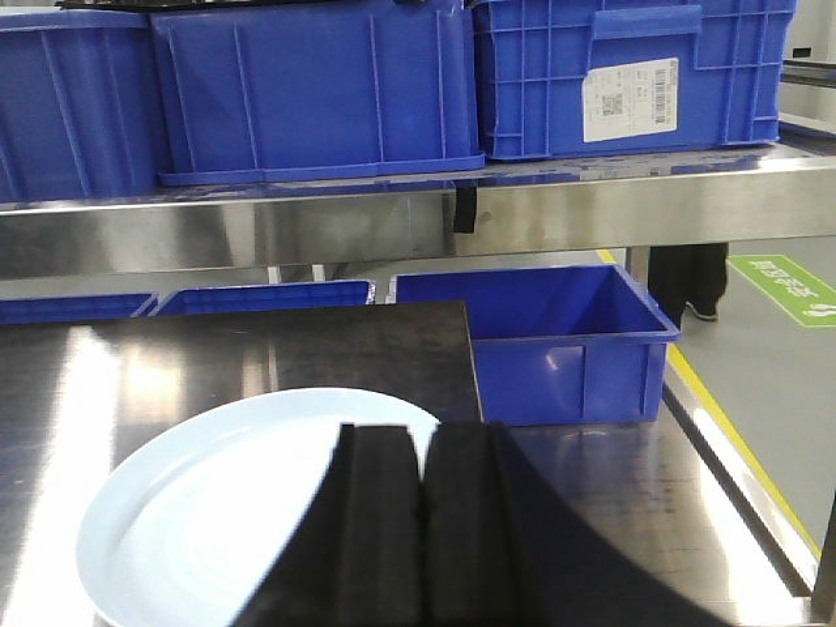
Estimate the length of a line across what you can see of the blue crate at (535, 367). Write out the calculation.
True span ≈ 30.2 cm
Opposite edges: (532, 269), (538, 424)
Span in pixels = √((538 − 532)² + (424 − 269)²) = 155 px
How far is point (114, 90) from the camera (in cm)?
60.4
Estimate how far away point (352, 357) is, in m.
0.49
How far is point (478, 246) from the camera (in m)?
0.55
